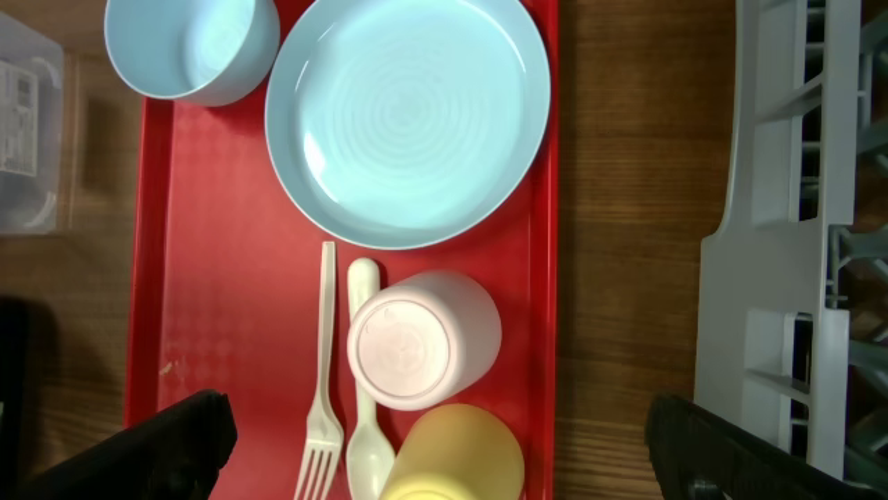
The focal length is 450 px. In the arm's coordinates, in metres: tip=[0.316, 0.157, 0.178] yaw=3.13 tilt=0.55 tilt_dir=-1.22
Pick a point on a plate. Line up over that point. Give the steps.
Plate: at (411, 88)
Spot straight below the gripper: (503, 330)
Error right in the image ≈ -0.061 m
Error up in the image ≈ 0.156 m
Image right, in the arm's axes = (cos(yaw), sin(yaw)) = (cos(3.13), sin(3.13)) = (-1.000, 0.012)
Image up, in the arm's axes = (-sin(yaw), cos(yaw)) = (-0.012, -1.000)
Move = error right * image right + error up * image up = -0.061 * (-1.000, 0.012) + 0.156 * (-0.012, -1.000) = (0.059, -0.157) m
New position = tip + move = (0.316, 0.157) + (0.059, -0.157) = (0.375, 0.000) m
Length of the move = sqrt(0.059^2 + (-0.157)^2) = 0.168 m
Lined up before the move (within 0.02 m)? 0.168 >= 0.02, so no
